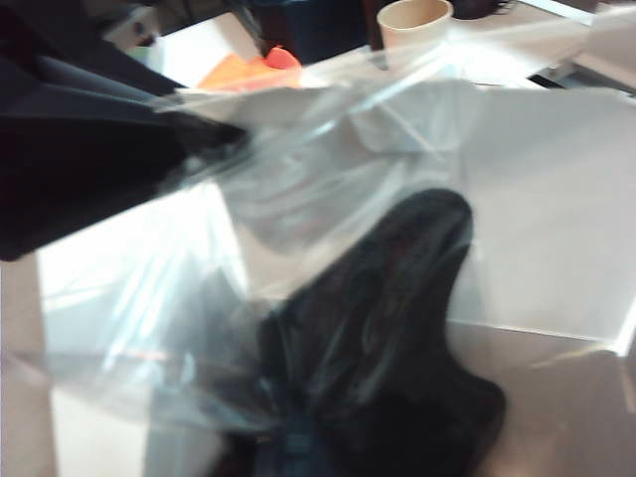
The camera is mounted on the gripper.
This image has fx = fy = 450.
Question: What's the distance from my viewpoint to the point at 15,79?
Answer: 0.114 meters, roughly.

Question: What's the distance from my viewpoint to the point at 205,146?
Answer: 0.117 meters, roughly.

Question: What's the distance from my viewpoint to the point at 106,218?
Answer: 0.136 meters, roughly.

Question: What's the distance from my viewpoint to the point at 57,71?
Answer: 0.127 meters, roughly.

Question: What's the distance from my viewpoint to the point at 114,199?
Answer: 0.132 meters, roughly.

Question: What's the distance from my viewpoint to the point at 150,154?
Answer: 0.124 meters, roughly.

